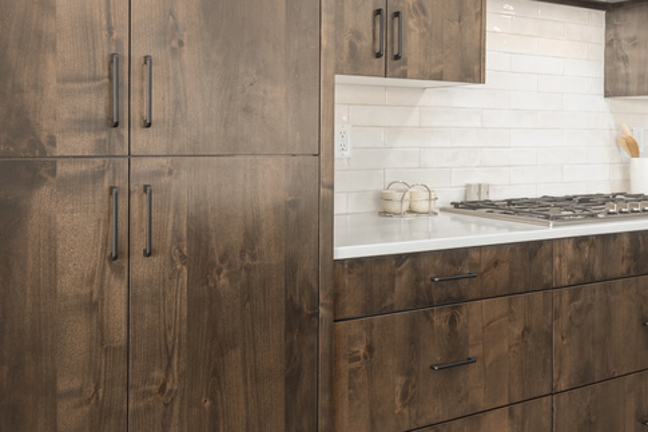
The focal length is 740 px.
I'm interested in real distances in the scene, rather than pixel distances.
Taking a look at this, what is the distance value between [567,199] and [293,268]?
152 centimetres

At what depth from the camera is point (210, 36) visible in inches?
65.8

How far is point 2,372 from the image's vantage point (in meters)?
1.56

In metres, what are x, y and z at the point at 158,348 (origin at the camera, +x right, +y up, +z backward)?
(-0.36, -0.29, -1.70)

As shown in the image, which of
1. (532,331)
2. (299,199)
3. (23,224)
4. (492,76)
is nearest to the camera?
(23,224)

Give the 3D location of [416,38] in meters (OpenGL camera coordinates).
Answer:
(0.30, 0.58, -2.34)

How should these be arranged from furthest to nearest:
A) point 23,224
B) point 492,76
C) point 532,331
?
point 492,76, point 532,331, point 23,224

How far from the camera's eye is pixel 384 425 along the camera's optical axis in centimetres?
204

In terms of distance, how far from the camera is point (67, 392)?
1.62m

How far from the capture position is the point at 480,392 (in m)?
2.19

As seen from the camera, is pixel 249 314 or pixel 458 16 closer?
pixel 249 314

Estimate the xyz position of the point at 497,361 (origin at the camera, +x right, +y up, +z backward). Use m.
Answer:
(0.52, -0.43, -2.21)

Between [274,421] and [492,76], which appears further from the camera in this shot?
[492,76]

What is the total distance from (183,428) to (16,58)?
0.88 metres

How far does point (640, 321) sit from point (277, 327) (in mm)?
1383

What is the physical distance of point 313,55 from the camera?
1805mm

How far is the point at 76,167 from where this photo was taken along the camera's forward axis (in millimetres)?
1568

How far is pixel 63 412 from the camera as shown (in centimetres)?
162

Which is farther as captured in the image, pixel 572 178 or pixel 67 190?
pixel 572 178

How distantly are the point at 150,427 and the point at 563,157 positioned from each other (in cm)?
217

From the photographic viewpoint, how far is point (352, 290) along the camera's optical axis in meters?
1.95

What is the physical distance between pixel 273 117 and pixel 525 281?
0.97 metres

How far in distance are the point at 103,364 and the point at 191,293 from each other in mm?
231
